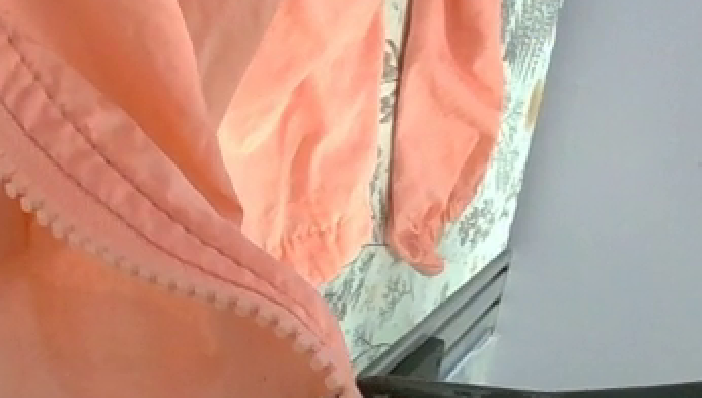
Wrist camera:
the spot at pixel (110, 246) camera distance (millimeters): 137
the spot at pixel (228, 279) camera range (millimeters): 137
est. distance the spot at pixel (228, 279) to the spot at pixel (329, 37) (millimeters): 131
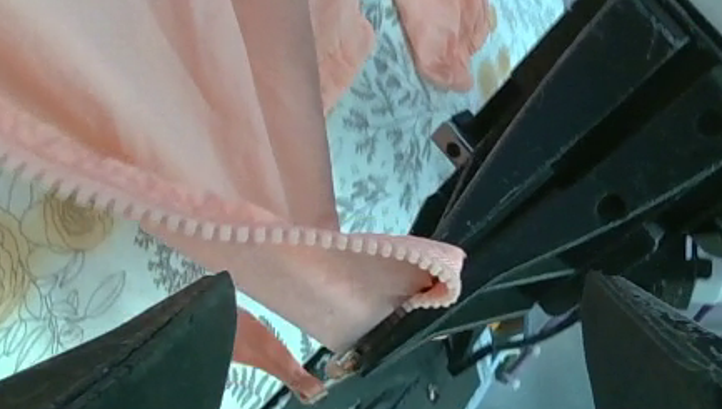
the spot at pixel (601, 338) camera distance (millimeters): 133
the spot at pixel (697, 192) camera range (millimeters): 206
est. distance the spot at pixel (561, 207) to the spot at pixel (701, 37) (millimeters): 58
